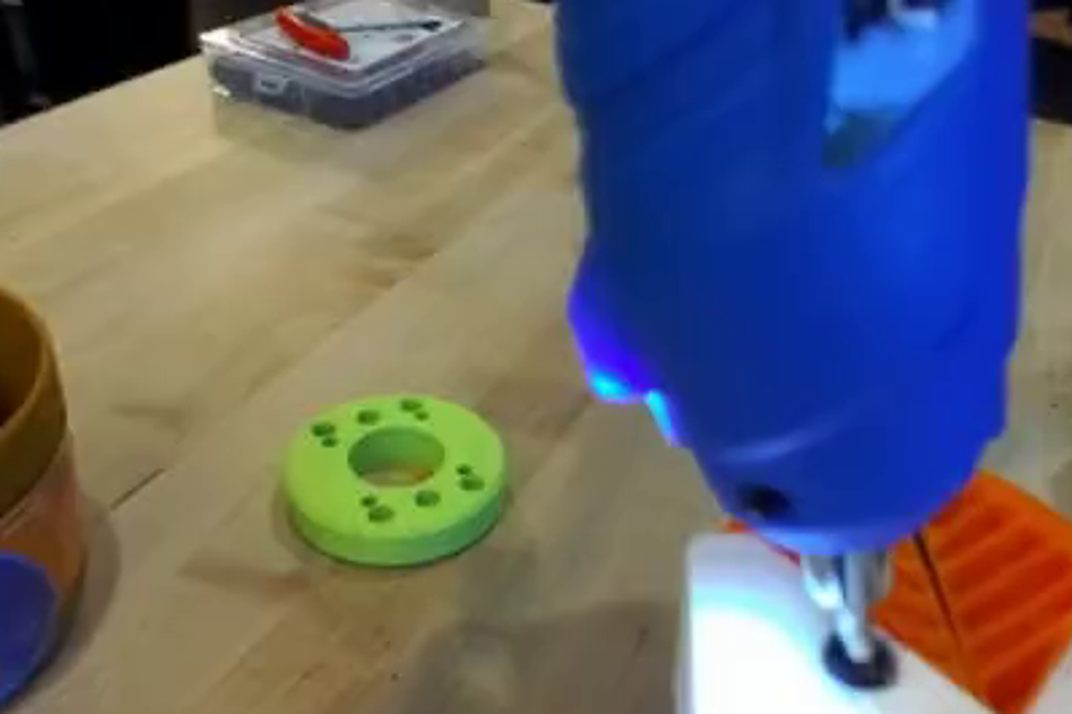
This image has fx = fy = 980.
Exceeds 5cm in width: the green disc? yep
Guess how far the green disc is from the lens. [cm] Number only. 41.3
